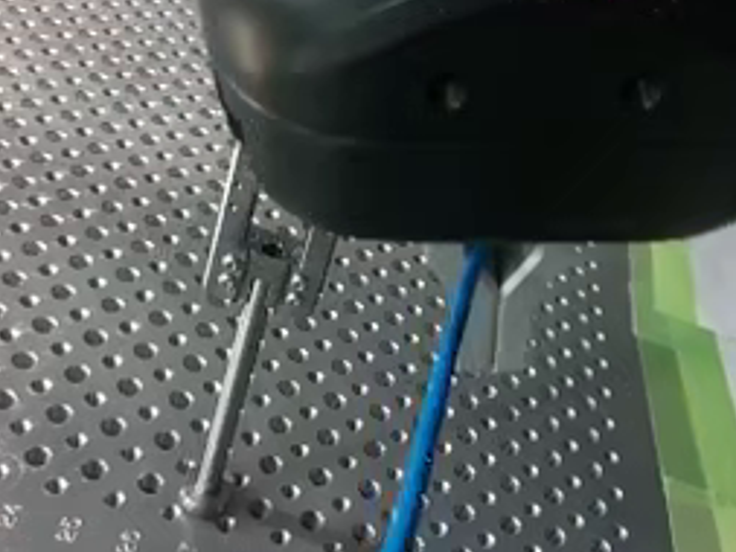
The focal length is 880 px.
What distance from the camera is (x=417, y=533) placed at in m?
0.338

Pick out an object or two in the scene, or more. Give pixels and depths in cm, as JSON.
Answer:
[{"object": "thin metal post", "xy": [228, 399], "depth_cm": 28.5}, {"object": "forked clip", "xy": [269, 254], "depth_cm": 24.5}]

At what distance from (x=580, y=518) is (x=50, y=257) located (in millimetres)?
252

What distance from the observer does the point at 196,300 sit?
1.298 feet

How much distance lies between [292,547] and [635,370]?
0.211 metres

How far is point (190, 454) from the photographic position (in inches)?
13.25

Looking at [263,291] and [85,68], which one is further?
[85,68]

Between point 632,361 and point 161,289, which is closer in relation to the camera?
point 161,289

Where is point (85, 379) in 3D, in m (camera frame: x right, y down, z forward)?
(-0.109, 0.040, 0.351)

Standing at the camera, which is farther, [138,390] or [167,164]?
[167,164]

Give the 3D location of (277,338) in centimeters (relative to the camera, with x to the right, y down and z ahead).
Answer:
(-4.0, 2.8, 39.2)

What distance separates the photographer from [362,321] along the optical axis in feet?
1.360

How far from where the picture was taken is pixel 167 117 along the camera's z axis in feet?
1.606

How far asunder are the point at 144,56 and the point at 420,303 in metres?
0.228

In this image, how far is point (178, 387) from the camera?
35.8 centimetres

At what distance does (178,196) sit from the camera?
0.444 m

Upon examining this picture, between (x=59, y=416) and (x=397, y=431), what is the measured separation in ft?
0.434

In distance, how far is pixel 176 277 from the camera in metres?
0.403
